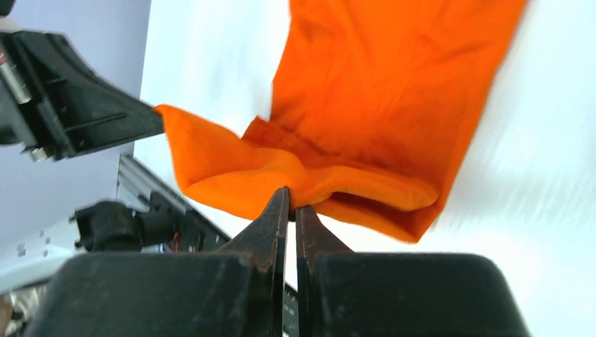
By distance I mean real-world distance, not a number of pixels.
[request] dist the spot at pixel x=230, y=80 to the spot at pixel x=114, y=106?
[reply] About 21.3 cm.
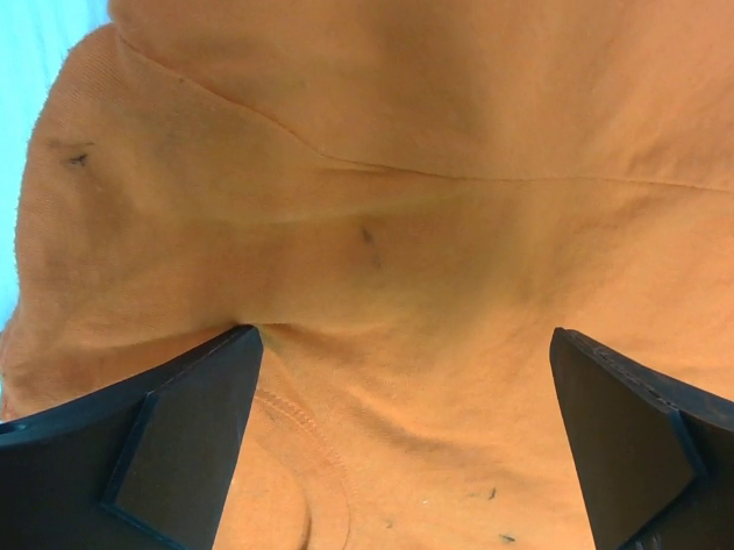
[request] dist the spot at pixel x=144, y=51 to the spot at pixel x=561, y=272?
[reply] About 12.9 cm.
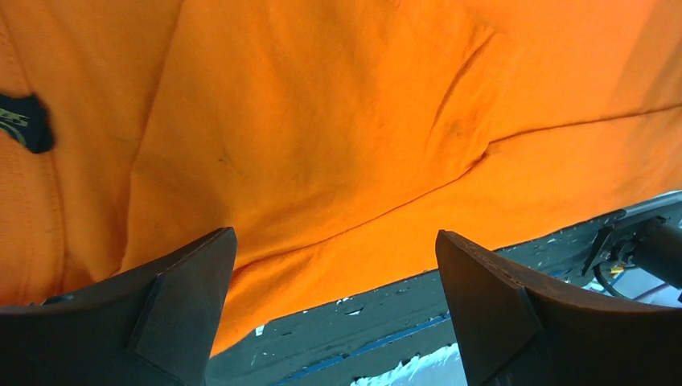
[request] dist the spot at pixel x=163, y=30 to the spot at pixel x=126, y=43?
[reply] About 1.2 cm.
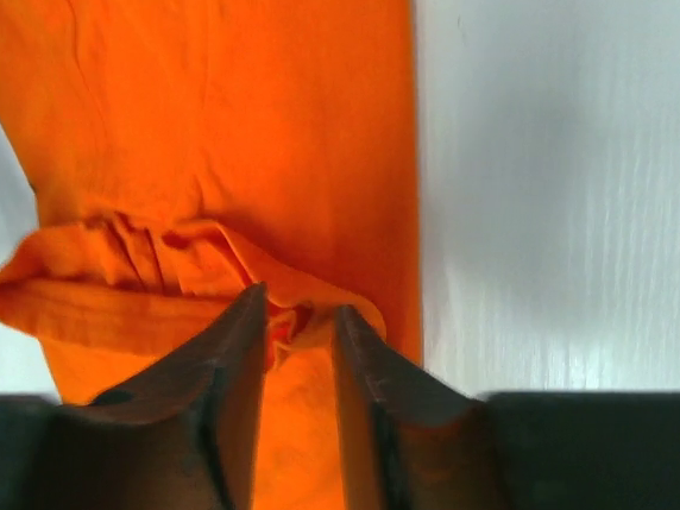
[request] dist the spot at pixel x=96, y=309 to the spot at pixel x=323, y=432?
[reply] About 12.3 cm.
